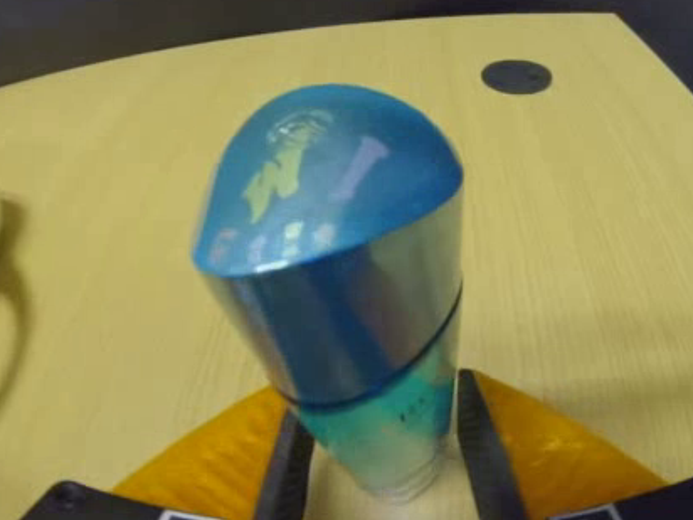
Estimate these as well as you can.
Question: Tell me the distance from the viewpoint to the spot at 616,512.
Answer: 7.7 cm

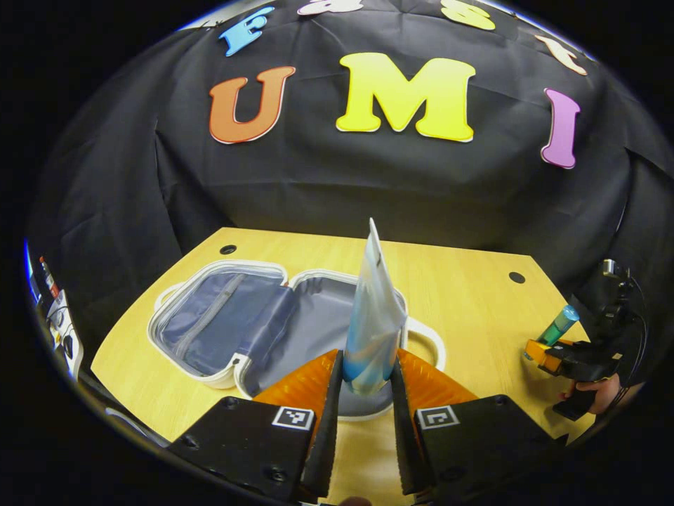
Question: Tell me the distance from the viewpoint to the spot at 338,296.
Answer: 42.4 cm

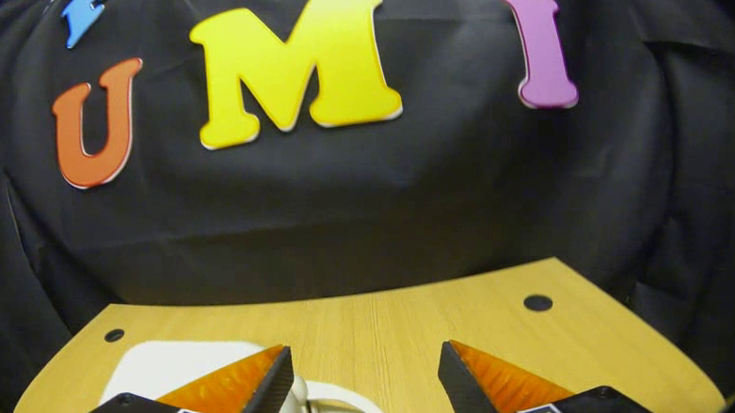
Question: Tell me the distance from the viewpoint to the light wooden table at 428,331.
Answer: 40.7 cm

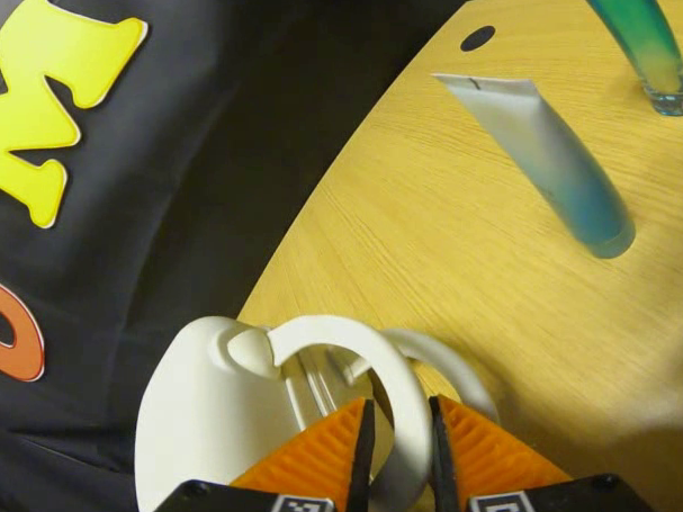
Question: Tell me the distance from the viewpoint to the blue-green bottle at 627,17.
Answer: 8.3 cm

